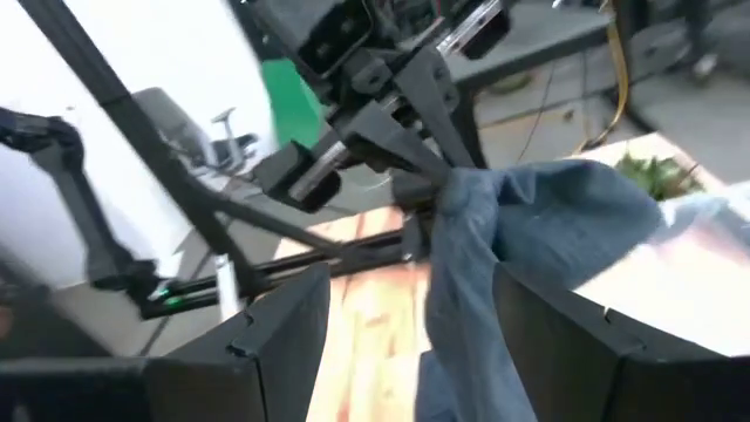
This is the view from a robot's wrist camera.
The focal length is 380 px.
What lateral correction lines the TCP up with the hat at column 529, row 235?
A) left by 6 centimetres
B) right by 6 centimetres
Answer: B)
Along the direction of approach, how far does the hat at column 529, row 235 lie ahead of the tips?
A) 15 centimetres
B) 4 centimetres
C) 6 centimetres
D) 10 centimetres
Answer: C)
